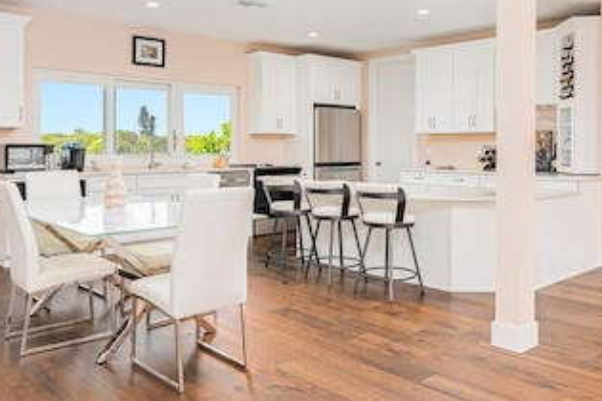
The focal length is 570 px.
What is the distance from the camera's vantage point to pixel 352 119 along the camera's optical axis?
8.19 metres

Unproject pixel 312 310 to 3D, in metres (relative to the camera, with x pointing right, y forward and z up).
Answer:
(0.09, 4.00, -0.74)

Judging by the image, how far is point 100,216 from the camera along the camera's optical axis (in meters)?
3.38

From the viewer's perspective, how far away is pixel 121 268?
11.7 ft

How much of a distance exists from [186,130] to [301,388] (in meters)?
4.91

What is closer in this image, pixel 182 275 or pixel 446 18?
pixel 182 275

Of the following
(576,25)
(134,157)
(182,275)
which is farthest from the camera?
(134,157)

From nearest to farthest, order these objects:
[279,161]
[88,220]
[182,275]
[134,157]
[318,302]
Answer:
[182,275] → [88,220] → [318,302] → [134,157] → [279,161]

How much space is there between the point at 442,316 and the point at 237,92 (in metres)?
4.60

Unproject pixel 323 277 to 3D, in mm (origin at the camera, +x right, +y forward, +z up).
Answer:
(205, 4932, -644)

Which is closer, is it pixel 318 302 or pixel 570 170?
pixel 318 302

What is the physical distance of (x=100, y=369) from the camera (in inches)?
122

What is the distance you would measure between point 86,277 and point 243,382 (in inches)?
42.8

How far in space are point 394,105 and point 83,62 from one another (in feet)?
13.5

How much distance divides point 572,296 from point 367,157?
446 cm

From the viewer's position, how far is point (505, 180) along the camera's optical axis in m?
3.13

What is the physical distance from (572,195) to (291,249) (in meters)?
2.95

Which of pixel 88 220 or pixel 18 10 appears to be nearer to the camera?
pixel 88 220

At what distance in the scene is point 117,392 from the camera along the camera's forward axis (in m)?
2.81

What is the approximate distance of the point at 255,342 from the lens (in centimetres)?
340

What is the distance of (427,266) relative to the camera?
180 inches

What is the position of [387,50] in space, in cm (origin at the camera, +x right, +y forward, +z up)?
(124, 799, 216)

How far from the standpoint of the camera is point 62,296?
4550 mm
